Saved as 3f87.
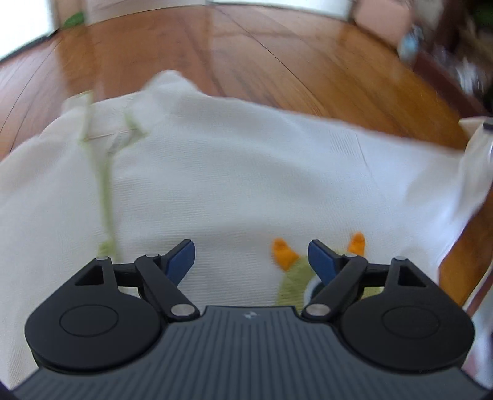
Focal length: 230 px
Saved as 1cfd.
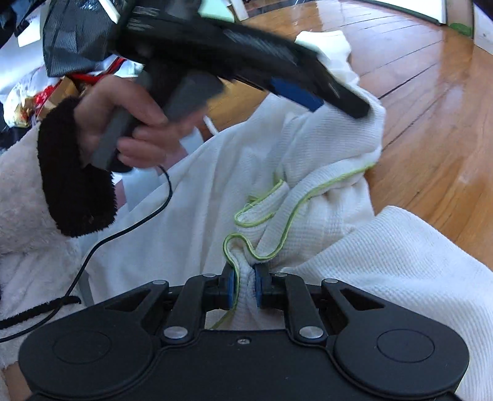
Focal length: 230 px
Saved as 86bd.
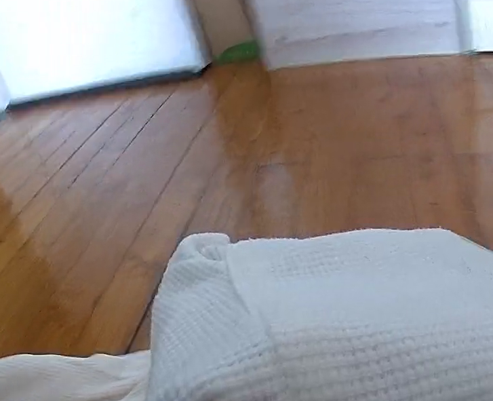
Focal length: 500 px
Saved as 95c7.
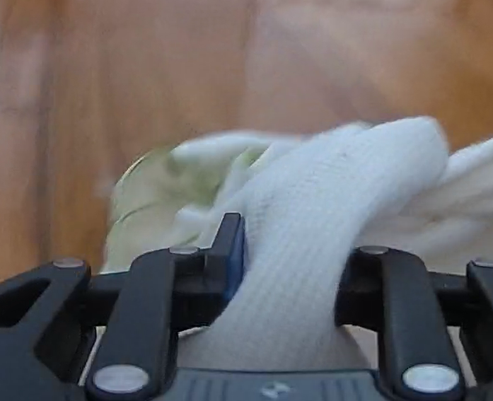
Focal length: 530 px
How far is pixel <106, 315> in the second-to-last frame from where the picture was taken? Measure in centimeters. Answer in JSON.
{"result_cm": 49.9}
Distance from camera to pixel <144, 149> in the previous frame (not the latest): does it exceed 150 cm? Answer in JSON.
{"result": false}
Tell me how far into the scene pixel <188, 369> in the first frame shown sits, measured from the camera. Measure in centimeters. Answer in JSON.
{"result_cm": 4.2}
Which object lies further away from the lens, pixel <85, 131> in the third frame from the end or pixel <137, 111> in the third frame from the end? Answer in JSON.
{"result": "pixel <85, 131> in the third frame from the end"}
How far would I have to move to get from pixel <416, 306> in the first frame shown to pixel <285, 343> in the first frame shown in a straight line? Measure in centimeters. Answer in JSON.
{"result_cm": 4.7}
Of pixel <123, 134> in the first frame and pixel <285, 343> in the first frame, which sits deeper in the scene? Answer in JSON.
{"result": "pixel <123, 134> in the first frame"}
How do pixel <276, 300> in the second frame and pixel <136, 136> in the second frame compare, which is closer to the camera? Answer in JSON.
{"result": "pixel <276, 300> in the second frame"}
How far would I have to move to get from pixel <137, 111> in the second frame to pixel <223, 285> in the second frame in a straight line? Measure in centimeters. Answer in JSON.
{"result_cm": 11.9}
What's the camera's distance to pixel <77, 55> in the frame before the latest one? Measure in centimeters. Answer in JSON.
{"result_cm": 128.1}
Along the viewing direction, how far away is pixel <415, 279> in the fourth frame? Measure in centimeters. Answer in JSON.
{"result_cm": 9.4}
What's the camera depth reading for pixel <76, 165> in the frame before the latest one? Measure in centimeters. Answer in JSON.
{"result_cm": 89.3}
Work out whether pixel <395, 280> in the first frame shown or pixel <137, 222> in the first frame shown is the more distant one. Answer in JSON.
{"result": "pixel <137, 222> in the first frame shown"}
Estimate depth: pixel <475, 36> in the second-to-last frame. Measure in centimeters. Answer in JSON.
{"result_cm": 97.4}
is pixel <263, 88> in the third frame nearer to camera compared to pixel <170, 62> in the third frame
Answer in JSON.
{"result": true}
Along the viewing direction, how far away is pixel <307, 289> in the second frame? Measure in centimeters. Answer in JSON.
{"result_cm": 8.4}
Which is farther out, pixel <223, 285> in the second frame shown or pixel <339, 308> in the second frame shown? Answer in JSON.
{"result": "pixel <223, 285> in the second frame shown"}
